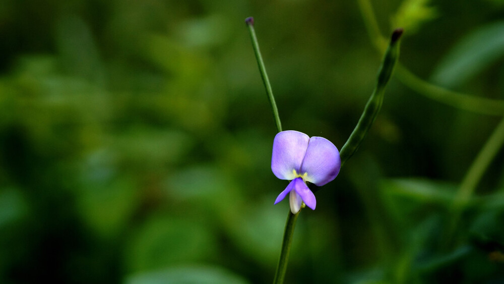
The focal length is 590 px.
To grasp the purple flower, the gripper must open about 1.9 cm.
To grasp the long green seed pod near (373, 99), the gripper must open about 0.3 cm.
